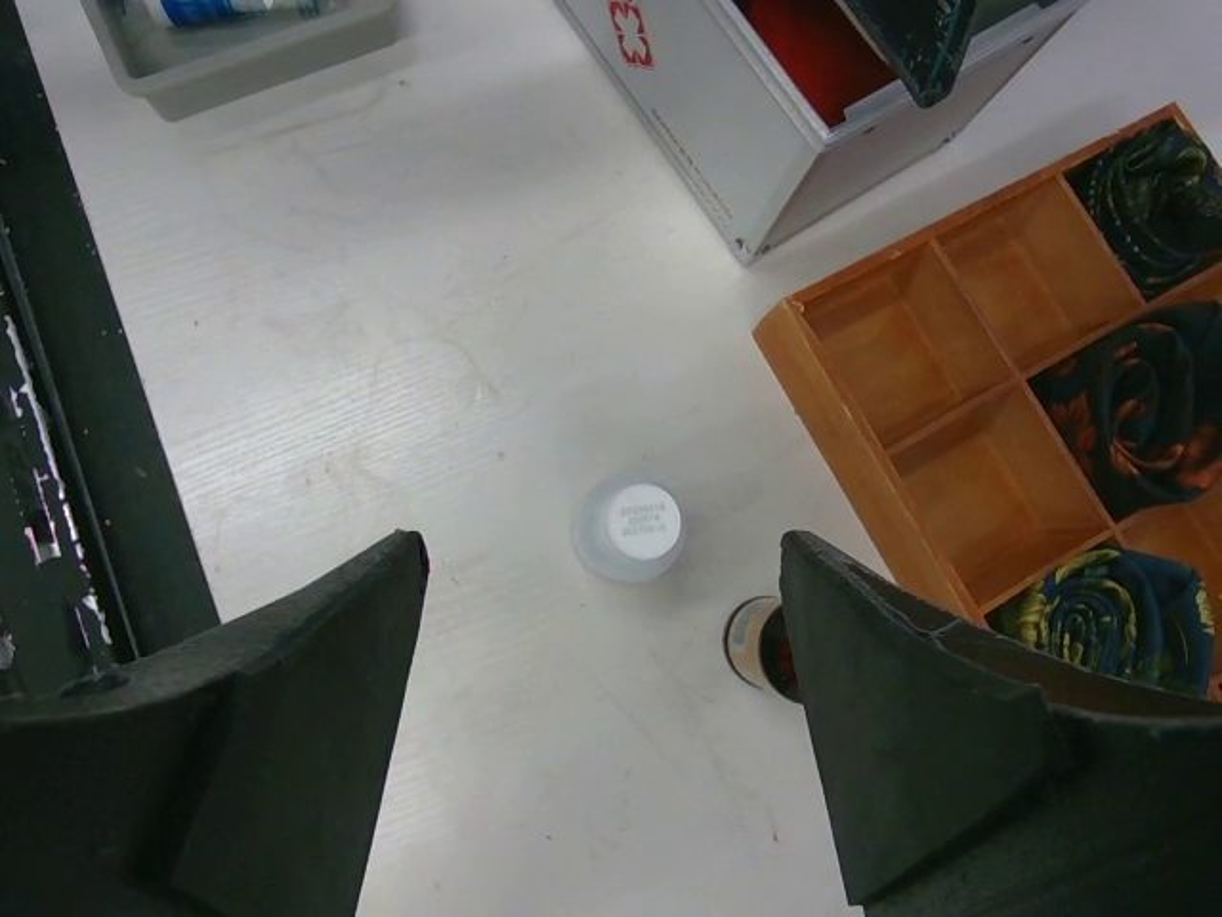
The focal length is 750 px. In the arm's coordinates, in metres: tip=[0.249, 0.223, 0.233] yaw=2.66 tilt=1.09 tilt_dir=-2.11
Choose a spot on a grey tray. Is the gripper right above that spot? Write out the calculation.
Grey tray: pixel (188, 71)
Where the gripper would land: (551, 584)
Gap right in the image ≈ -0.181 m
Gap up in the image ≈ 0.244 m
Image right, in the arm's axes = (cos(yaw), sin(yaw)) = (cos(2.66), sin(2.66)) = (-0.886, 0.463)
Image up, in the arm's axes = (-sin(yaw), cos(yaw)) = (-0.463, -0.886)
Move = gap right × image right + gap up × image up = -0.181 × (-0.886, 0.463) + 0.244 × (-0.463, -0.886) = (0.047, -0.300) m
Target = tip + move = (0.249, 0.223) + (0.047, -0.300) = (0.296, -0.077) m
Length of the move = √(0.047² + (-0.300)²) = 0.304 m
Lined up (within 0.02 m)? 0.304 ≥ 0.02, so no
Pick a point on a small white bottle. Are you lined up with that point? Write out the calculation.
Small white bottle: pixel (631, 533)
Where the gripper would land: (551, 584)
Gap right in the image ≈ 0.025 m
Gap up in the image ≈ 0.015 m
Image right, in the arm's axes = (cos(yaw), sin(yaw)) = (cos(2.66), sin(2.66)) = (-0.886, 0.463)
Image up, in the arm's axes = (-sin(yaw), cos(yaw)) = (-0.463, -0.886)
Move = gap right × image right + gap up × image up = 0.025 × (-0.886, 0.463) + 0.015 × (-0.463, -0.886) = (-0.029, -0.002) m
Target = tip + move = (0.249, 0.223) + (-0.029, -0.002) = (0.220, 0.221) m
Length of the move = √((-0.029)² + (-0.002)²) = 0.029 m
Lined up (within 0.02 m)? 0.029 ≥ 0.02, so no
